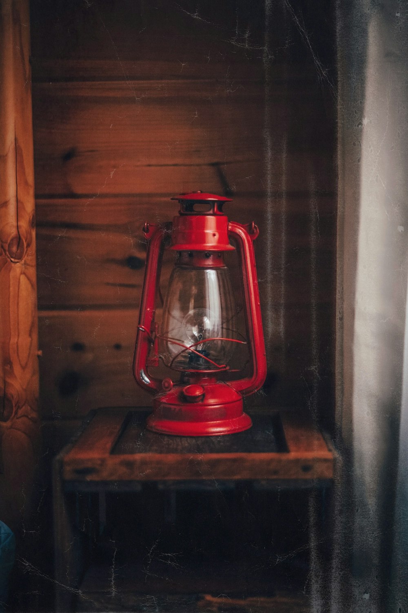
Operator: Which has the bigger maximum extent, the red kerosene lantern near <199, 322> or the lantern top cap near <200, 197>?
Robot: the red kerosene lantern
Operator: What is the length of the wooden table top near <197, 457> at its widest or tallest, whichever is longer?
Robot: 25.8 cm
Operator: distance from the lantern top cap near <200, 197> to the wooden table top near <197, 457>?
Robot: 25.3 cm
Operator: the red kerosene lantern near <199, 322> how wide
Robot: 12.4 cm
